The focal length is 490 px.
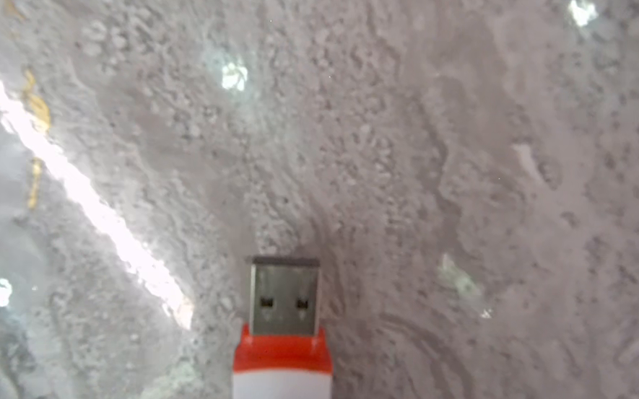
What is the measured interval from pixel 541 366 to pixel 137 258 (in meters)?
0.083

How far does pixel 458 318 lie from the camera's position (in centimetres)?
9.9

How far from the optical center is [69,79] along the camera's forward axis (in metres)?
0.087

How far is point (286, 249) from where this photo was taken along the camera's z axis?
0.095 m

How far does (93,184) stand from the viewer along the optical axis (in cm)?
9.2

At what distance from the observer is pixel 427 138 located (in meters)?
0.091

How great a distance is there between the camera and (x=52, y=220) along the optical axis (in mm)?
93

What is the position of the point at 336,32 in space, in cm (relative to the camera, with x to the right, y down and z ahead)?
(0.3, -2.8, 8.7)

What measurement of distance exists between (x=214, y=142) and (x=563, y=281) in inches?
2.79

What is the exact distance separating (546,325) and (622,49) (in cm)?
4.9

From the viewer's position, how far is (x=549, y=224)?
3.75 inches

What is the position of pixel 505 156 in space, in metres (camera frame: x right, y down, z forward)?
(0.033, -0.008, 0.092)

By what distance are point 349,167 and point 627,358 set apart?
0.213 feet

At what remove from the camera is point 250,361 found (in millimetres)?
82

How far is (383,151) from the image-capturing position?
0.091 meters

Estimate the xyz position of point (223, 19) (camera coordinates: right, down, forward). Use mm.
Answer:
(-18, -30, 85)

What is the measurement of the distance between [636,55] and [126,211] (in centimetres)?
9.6

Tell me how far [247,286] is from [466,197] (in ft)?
0.148
